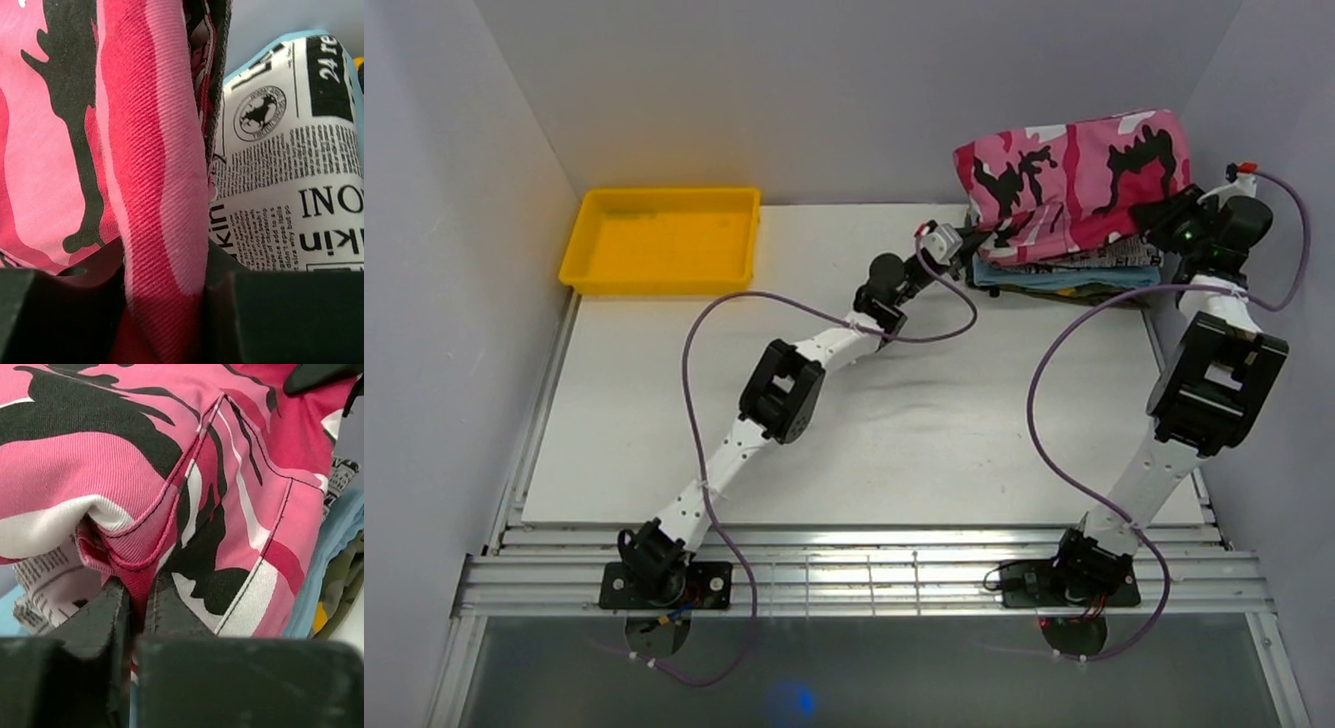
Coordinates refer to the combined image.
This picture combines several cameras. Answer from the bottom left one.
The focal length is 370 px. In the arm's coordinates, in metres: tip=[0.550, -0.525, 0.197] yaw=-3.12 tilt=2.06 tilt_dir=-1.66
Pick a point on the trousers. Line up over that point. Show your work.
Trousers: pixel (146, 485)
Going straight down, the gripper lands at: (145, 576)
Offset right in the picture ≈ 0.010 m
Offset up in the picture ≈ -0.014 m, ignoring height (the point only appears above the landing spot because of the viewpoint)
Picture right, in the arm's axes = (cos(yaw), sin(yaw)) = (cos(-3.12), sin(-3.12)) = (-1.000, -0.022)
Picture up, in the arm's axes = (-sin(yaw), cos(yaw)) = (0.022, -1.000)
Move = offset right × picture right + offset up × picture up = 0.010 × (-1.000, -0.022) + (-0.014) × (0.022, -1.000) = (-0.010, 0.014) m
Target = tip + move = (0.550, -0.525) + (-0.010, 0.014) = (0.540, -0.511) m
Distance to move = √((-0.010)² + 0.014²) = 0.017 m
Already lined up (within 0.02 m)? 0.017 < 0.02, so yes
